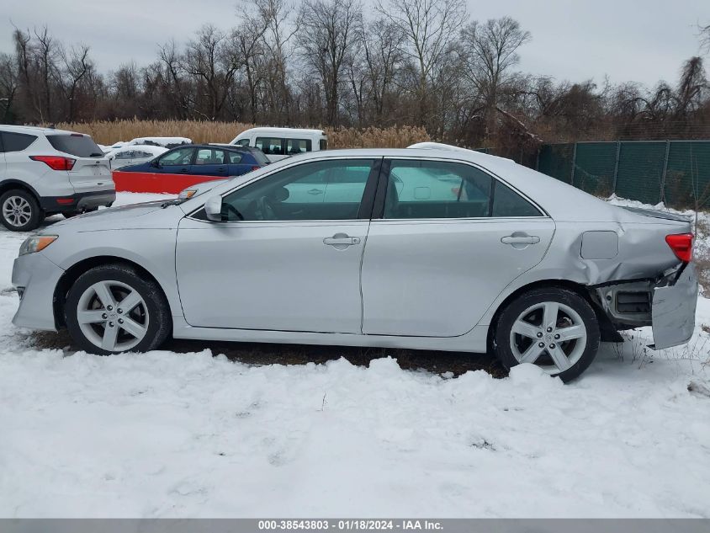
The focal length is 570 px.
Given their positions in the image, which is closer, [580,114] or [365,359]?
[365,359]

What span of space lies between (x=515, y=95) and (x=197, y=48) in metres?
32.5

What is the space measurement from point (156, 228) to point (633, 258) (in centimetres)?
323

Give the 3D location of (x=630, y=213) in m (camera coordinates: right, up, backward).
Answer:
(1.90, 0.37, -3.92)

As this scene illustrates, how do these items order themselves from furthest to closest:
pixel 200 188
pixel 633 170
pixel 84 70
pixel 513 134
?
pixel 84 70 → pixel 513 134 → pixel 633 170 → pixel 200 188

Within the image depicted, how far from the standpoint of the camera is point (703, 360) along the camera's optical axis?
4.29 metres

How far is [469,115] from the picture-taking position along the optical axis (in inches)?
1597

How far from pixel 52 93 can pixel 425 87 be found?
41574mm

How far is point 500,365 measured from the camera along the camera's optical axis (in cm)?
421

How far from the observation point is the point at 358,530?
2.30 meters

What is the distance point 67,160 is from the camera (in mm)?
9106

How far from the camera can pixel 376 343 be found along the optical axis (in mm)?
3859

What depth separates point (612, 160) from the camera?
18.6 m

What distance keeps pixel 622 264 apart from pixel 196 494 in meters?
2.88

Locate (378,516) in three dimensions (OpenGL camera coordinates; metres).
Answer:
(0.10, -1.04, -2.37)

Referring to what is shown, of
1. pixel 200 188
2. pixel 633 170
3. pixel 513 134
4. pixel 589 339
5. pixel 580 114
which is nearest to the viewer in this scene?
pixel 589 339

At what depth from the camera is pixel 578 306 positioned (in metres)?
3.69

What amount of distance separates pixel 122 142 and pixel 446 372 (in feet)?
89.4

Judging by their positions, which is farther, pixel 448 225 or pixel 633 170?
pixel 633 170

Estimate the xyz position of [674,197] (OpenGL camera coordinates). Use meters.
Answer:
(8.92, 1.93, -15.88)

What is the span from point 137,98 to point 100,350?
64873 millimetres

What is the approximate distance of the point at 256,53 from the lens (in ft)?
162

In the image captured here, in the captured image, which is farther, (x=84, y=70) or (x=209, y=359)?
(x=84, y=70)
